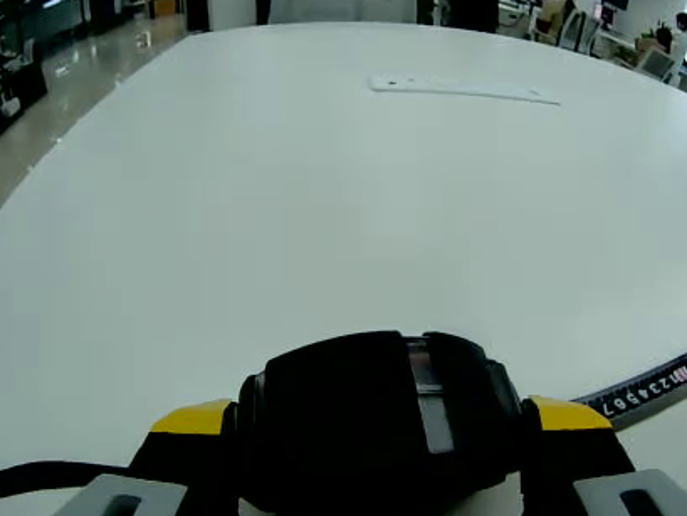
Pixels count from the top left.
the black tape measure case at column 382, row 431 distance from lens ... 0.08 m
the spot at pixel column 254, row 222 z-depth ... 0.24 m
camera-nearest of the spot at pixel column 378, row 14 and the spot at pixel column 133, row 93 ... the spot at pixel column 133, row 93
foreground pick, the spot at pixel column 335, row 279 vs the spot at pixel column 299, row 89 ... the spot at pixel column 335, row 279
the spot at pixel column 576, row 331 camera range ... 0.17 m
